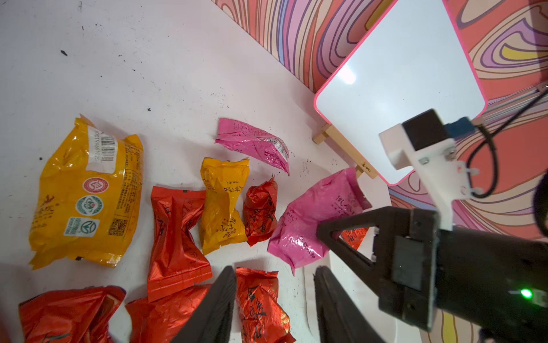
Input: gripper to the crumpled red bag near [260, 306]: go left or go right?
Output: It's left for the crumpled red bag near [260, 306].
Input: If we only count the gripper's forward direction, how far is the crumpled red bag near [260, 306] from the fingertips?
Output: Looks like 0.059m.
